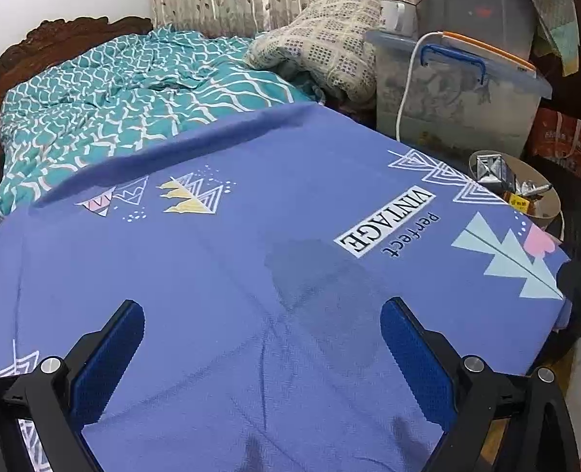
depth of the spot at 443,206
=> 14.2 inches
Tell me how far into the scene the point @ 200,261 sits, measured from the camera.
=> 12.2 inches
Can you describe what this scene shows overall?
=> A blue-purple cloth with printed lettering and pale shapes is spread out in front of a gripper with two blue-padded fingers. Patterned fabric lies behind it. Towards the back right there is a clear plastic container and a small round holder with assorted items.
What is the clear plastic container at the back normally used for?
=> Storing household items
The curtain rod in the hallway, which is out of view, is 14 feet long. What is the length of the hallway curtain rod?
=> The hallway curtain rod is 14 feet long.
What's the additional depth of the teal cover @ 118,106 compared with the spot at 189,173?
=> 15.0 inches
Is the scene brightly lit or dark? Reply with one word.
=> Bright
